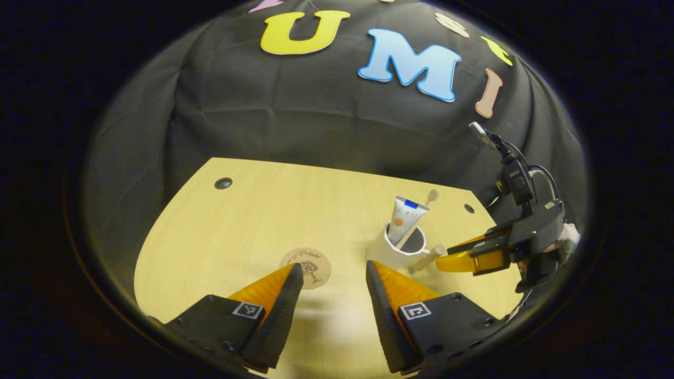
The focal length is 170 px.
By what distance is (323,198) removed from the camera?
0.482 meters

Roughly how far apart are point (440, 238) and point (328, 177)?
0.433m

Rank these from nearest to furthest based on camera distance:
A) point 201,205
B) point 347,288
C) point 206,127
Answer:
point 347,288 → point 201,205 → point 206,127

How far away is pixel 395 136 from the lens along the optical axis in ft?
2.124

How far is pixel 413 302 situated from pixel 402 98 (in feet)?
2.318

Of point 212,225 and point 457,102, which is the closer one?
point 212,225

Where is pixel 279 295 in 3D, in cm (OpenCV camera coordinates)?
(-3.9, 7.9, 8.7)

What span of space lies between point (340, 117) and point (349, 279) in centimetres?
62.9

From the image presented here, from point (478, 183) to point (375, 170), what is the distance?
2.213 ft

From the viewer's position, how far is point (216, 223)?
12.38 inches

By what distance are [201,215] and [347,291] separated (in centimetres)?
39.7

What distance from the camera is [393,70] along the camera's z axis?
45.3 cm

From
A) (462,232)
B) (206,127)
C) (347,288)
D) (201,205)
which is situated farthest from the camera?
(206,127)

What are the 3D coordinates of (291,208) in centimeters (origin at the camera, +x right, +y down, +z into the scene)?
(-11.7, 5.0, 41.7)

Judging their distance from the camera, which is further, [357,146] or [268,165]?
[357,146]

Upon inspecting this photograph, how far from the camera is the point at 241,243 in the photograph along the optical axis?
0.973 ft

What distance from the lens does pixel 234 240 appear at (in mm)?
296

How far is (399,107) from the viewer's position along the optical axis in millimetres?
559

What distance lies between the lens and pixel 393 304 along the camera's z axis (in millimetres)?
76

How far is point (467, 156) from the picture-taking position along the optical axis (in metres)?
0.648

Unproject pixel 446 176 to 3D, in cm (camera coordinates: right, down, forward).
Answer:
(57.2, -9.3, 74.3)

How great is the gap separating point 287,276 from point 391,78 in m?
0.722
